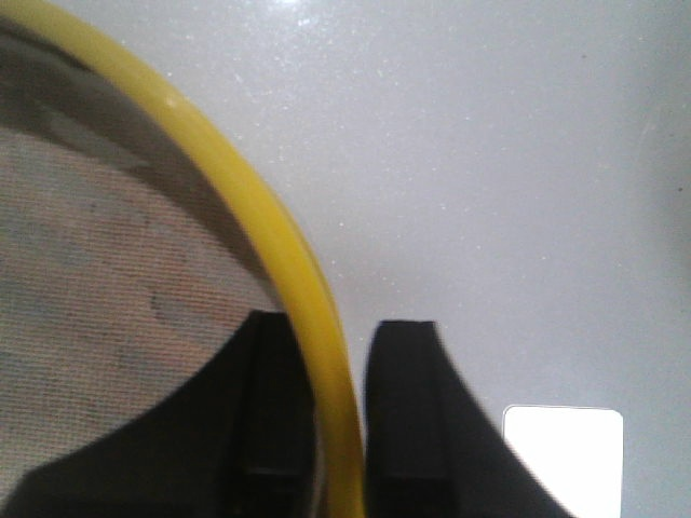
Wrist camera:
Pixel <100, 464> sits 6.6 centimetres from the camera.
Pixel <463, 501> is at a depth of 6.7 centimetres.
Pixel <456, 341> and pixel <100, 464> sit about 12.0 centimetres from each other.
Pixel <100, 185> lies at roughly 15.5 centimetres from the camera.
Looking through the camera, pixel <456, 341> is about 16.6 centimetres away.
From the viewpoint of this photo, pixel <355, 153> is 16.9 centimetres away.
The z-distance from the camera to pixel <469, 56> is 17.3 centimetres.
